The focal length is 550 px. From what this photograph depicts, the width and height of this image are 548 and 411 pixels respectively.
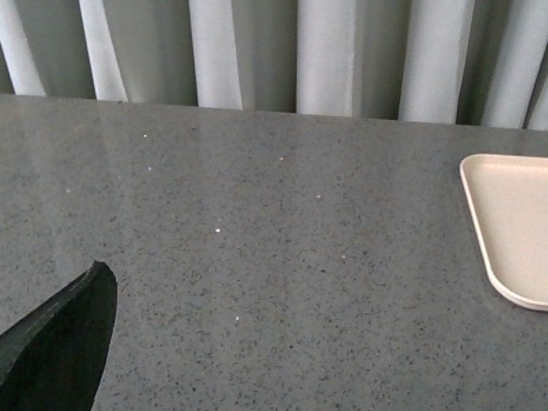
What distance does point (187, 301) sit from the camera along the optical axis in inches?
16.79

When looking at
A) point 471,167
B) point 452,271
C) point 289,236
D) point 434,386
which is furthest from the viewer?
point 471,167

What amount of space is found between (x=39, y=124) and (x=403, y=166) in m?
0.438

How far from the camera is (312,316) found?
16.25 inches

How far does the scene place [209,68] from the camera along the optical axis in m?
0.678

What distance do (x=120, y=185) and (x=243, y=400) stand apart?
28.3 cm

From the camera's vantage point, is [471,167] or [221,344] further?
[471,167]

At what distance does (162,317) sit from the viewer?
0.412m

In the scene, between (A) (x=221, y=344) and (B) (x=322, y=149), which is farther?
(B) (x=322, y=149)

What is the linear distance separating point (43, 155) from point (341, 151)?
33.2 centimetres

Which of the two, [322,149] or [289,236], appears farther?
[322,149]

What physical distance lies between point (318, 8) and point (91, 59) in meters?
0.291

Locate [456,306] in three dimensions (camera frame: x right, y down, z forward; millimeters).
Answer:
(139, 77, 421)

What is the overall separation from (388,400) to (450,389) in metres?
0.042

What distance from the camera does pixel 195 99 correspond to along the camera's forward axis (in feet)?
2.441

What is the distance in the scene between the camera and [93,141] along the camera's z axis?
0.634 metres

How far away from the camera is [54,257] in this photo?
1.539ft

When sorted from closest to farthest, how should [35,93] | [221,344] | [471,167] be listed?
[221,344] → [471,167] → [35,93]

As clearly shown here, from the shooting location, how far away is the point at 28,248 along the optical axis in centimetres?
47.8

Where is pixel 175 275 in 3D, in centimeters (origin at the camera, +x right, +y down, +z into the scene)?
(-7.9, 5.6, 45.0)

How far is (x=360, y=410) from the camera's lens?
0.351 meters

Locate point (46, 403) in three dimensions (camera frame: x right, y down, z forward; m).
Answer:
(-0.032, 0.028, 0.079)

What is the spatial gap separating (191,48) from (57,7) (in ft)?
0.563
